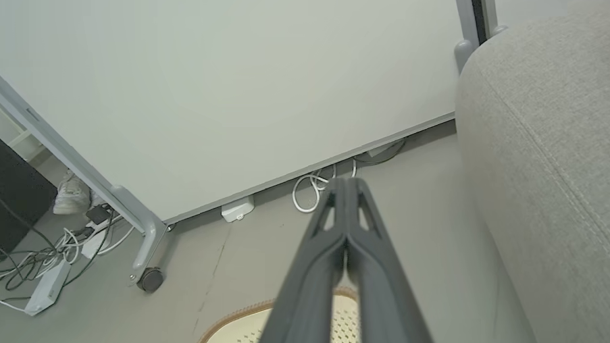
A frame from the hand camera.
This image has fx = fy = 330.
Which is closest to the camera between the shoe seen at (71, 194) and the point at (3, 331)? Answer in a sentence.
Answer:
The point at (3, 331) is the nearer one.
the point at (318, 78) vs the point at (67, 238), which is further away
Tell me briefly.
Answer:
Farther: the point at (67, 238)
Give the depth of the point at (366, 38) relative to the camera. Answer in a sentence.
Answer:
It's about 26.3 in away.
